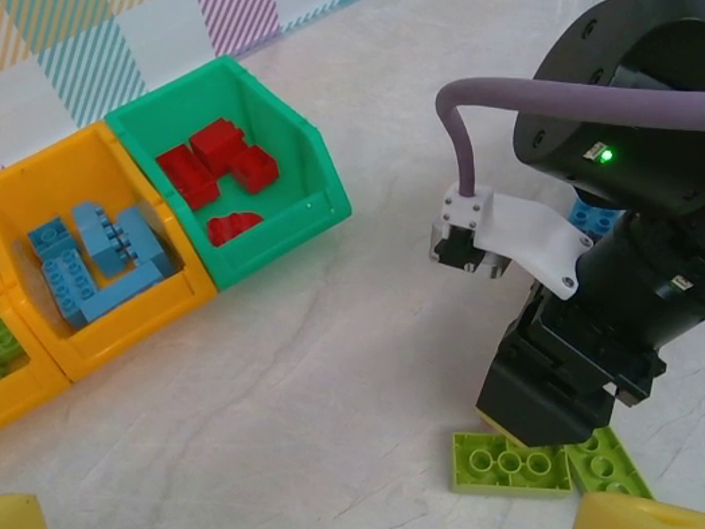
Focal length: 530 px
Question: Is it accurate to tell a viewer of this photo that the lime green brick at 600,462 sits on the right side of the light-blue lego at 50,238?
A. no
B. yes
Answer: B

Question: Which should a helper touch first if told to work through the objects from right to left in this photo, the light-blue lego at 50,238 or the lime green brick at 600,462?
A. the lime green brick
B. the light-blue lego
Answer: A

